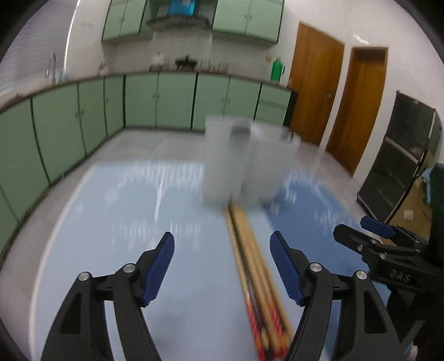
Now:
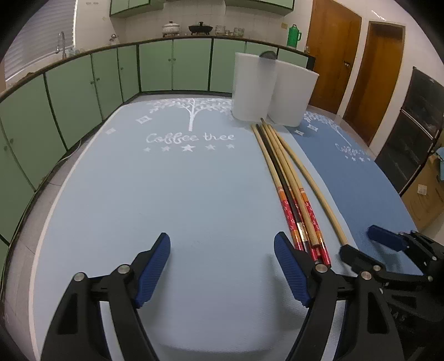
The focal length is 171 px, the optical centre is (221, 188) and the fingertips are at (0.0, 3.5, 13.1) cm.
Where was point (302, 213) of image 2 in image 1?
[266, 322]
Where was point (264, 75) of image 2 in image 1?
[237, 152]
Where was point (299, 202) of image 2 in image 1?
[265, 312]
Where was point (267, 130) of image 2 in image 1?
[240, 217]
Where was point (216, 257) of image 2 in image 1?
out of view
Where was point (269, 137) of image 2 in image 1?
[241, 227]
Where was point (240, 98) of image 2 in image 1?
[209, 178]
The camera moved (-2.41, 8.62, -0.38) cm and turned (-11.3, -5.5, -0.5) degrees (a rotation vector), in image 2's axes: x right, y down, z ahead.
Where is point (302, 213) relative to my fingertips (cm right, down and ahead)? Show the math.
Same point in image 1: (266, 322)
Lens distortion: too large to triangulate
Estimated depth ≈ 15.6 cm
Right of the camera ≈ 8.1 cm
Down from the camera ≈ 2.5 cm
From the fingertips = (right, down, depth) - fingertips = (8.1, 2.5, 15.6) - (0.0, 3.5, 13.1) = (8.1, -1.0, 2.5) cm
Would closing now pinch that exact spot? no
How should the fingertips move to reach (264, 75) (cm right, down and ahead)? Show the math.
Same point in image 1: (237, 152)
Lens distortion: too large to triangulate
Estimated depth ≈ 22.5 cm
Right of the camera ≈ 6.9 cm
Down from the camera ≈ -18.3 cm
From the fingertips = (right, down, depth) - fingertips = (6.9, -18.3, 22.5) - (0.0, 3.5, 13.1) = (6.9, -21.8, 9.4) cm
Would closing now pinch that exact spot? no
